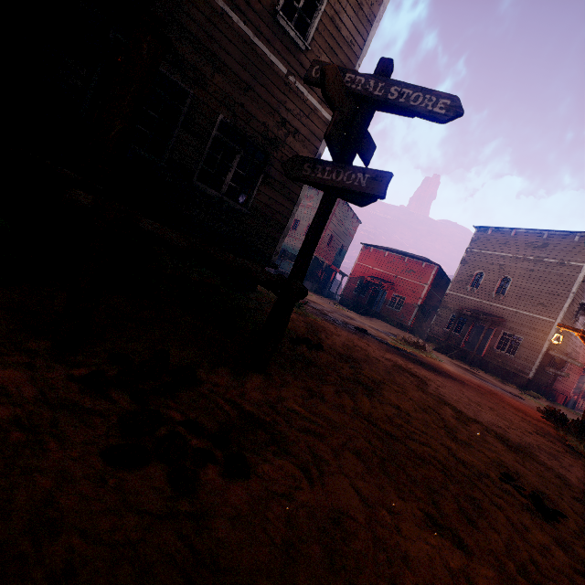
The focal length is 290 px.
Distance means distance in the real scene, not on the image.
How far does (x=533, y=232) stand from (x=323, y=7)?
23057mm

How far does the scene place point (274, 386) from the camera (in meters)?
2.56

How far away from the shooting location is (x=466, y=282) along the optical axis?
24.6m

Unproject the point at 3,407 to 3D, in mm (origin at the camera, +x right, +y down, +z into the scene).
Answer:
(-1133, 449, 1146)

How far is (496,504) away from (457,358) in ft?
70.3

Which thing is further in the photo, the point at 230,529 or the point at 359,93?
the point at 359,93

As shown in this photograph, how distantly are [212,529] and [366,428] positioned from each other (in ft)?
5.96

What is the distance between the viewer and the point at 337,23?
690cm

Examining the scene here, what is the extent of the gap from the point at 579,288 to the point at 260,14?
23.8m

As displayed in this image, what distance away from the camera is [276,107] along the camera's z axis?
6.66 metres

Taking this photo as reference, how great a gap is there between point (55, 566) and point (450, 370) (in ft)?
42.9

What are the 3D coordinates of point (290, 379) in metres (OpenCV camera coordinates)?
(-0.02, 0.85, 2.85)

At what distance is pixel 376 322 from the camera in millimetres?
25000

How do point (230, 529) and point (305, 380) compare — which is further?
point (305, 380)

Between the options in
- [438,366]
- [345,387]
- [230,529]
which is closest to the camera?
[230,529]

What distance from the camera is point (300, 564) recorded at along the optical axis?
3.48 ft

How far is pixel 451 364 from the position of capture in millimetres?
14977

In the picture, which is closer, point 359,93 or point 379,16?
point 359,93

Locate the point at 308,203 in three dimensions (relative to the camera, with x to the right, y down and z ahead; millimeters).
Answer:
(1882, -10483, 34406)

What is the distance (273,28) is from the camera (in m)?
6.11

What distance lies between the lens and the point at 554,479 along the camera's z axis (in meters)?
3.44

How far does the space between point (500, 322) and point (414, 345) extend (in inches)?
480

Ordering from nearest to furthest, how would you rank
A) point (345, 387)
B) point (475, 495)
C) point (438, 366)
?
point (475, 495) → point (345, 387) → point (438, 366)
